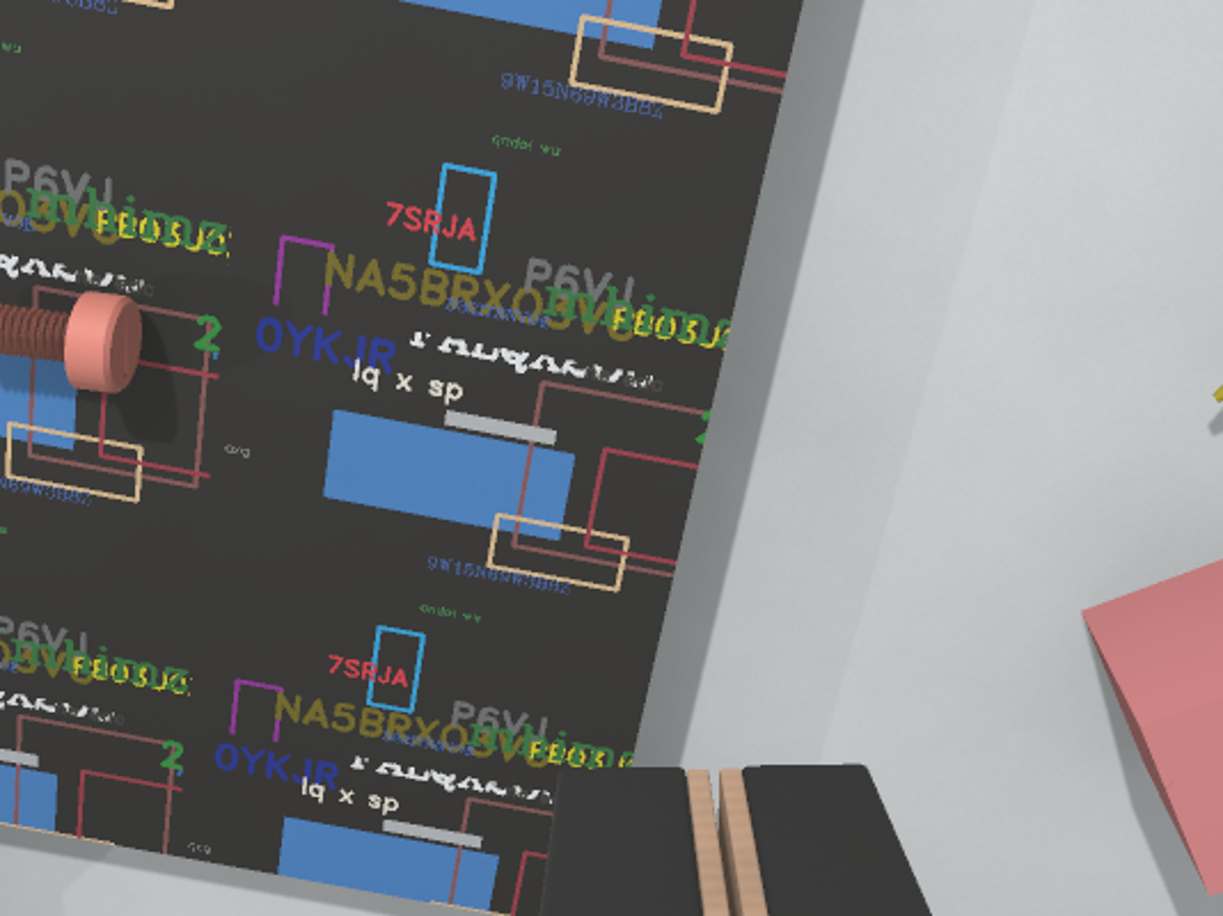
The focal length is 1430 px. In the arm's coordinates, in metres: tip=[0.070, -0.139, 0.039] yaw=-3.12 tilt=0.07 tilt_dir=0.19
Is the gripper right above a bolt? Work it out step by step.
Bolt: at (76, 337)
Spot straight below the gripper: (698, 339)
Offset right in the image ≈ -0.093 m
Offset up in the image ≈ 0.004 m
Image right, in the arm's axes = (cos(yaw), sin(yaw)) = (cos(-3.12), sin(-3.12)) = (-1.000, -0.022)
Image up, in the arm's axes = (-sin(yaw), cos(yaw)) = (0.022, -1.000)
Move = offset right × image right + offset up × image up = -0.093 × (-1.000, -0.022) + 0.004 × (0.022, -1.000) = (0.093, -0.002) m
Goal = tip + move = (0.070, -0.139) + (0.093, -0.002) = (0.163, -0.141) m
Length of the move = √(0.093² + (-0.002)²) = 0.093 m
Lined up (within 0.02 m)? 0.093 ≥ 0.02, so no
